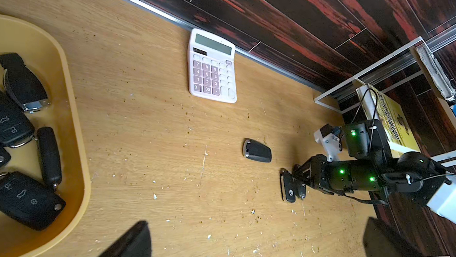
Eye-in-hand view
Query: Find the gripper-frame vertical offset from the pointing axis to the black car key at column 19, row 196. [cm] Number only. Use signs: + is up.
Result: -9.9
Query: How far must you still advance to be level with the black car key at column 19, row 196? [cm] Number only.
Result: 10.7
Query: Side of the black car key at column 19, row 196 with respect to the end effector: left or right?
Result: left
